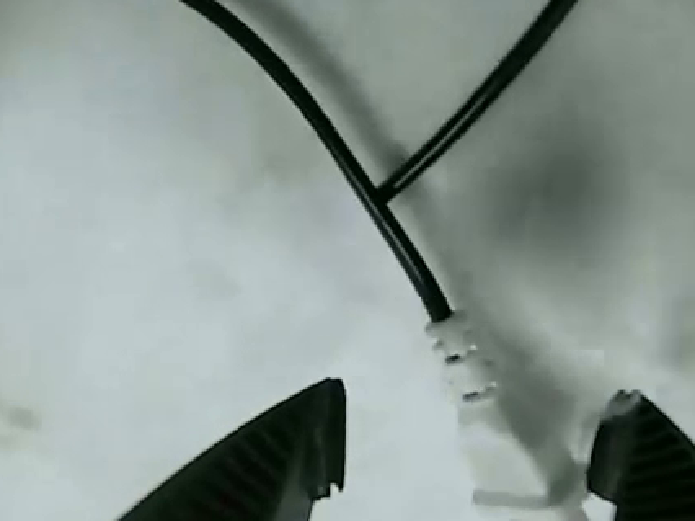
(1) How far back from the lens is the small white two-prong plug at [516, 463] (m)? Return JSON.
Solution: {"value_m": 0.129}
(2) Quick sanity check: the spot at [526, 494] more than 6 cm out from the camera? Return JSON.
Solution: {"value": true}
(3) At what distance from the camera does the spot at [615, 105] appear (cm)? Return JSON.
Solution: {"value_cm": 12.4}
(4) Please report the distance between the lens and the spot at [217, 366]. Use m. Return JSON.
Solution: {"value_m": 0.167}
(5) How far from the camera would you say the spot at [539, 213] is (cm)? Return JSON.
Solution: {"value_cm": 13.3}
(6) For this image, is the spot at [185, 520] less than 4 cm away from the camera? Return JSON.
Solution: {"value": false}
